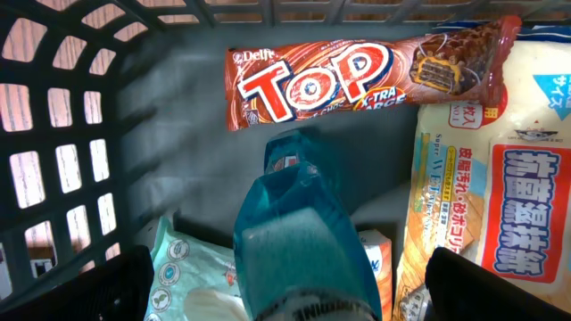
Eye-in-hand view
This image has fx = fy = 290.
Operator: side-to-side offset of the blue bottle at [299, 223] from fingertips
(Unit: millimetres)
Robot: right by 4
